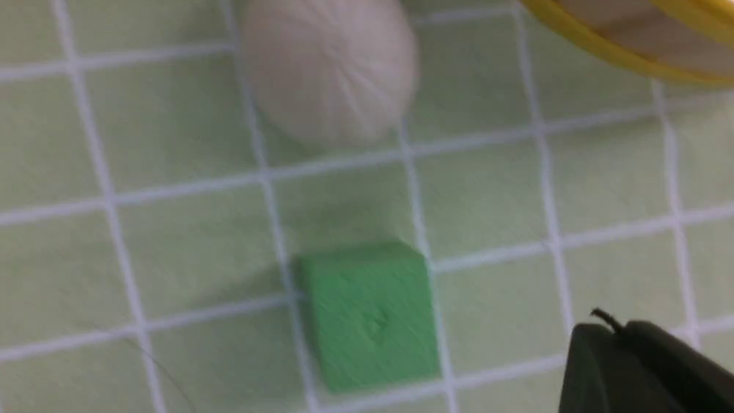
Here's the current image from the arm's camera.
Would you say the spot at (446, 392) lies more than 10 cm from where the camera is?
yep

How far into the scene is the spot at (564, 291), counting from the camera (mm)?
Maybe 240 mm.

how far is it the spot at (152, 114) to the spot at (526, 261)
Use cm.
It's about 13.6 cm.

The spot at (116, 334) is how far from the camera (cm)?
Around 20.9 cm.

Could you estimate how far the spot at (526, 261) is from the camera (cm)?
23.6 cm, roughly.

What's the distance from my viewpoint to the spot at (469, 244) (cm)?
23.1 cm from the camera.

